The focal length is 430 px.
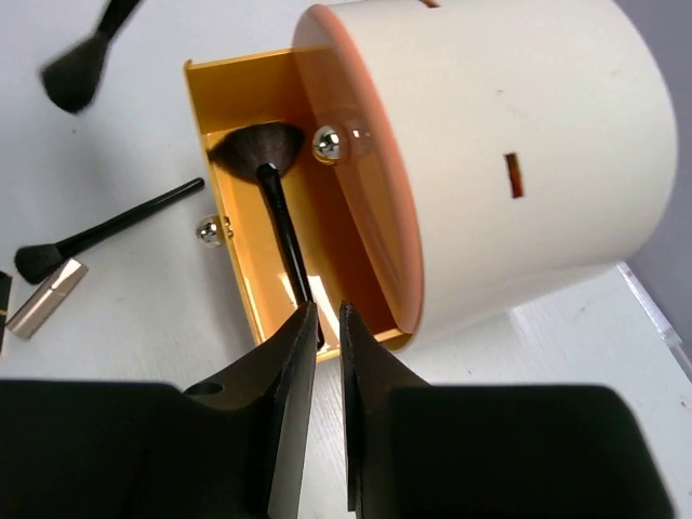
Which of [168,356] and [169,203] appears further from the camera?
[169,203]

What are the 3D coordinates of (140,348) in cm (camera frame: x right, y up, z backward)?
(-19.2, -7.7, -39.1)

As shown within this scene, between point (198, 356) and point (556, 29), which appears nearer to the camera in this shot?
point (556, 29)

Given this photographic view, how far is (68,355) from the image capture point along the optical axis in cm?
38.3

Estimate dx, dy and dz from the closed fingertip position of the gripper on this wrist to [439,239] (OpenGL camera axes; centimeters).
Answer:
(5.0, 2.9, -5.0)

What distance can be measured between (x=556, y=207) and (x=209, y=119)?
0.843 feet

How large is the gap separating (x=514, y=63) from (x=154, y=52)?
1.464 ft

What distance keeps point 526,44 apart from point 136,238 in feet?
1.237

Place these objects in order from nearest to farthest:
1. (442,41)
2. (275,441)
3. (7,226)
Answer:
(275,441) → (442,41) → (7,226)

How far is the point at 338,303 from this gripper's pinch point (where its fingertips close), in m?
0.173

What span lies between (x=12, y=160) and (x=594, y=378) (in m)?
0.640

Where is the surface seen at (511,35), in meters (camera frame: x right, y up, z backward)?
(0.087, 0.121, -0.220)

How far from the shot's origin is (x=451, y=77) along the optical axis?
0.205 meters

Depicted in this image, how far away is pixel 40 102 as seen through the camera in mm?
460

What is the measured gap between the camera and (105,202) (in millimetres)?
431

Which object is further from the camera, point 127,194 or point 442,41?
point 127,194

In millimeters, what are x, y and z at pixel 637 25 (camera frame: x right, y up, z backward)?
(268, 222, -386)

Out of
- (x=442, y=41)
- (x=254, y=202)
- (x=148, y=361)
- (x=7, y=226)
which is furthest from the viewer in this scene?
(x=7, y=226)

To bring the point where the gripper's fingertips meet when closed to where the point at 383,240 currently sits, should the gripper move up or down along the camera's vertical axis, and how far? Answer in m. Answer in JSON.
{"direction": "up", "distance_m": 0.030}

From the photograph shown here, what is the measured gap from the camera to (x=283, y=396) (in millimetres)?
75

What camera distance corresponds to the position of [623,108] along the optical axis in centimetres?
22.0

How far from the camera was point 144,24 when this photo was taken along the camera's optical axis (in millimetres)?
506

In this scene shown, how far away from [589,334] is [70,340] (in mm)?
513

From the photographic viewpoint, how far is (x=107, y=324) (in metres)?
0.395

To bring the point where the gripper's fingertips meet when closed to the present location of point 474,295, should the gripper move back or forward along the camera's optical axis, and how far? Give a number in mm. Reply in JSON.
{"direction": "forward", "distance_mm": 79}

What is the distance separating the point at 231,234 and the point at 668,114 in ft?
0.854

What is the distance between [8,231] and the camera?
1.351 ft
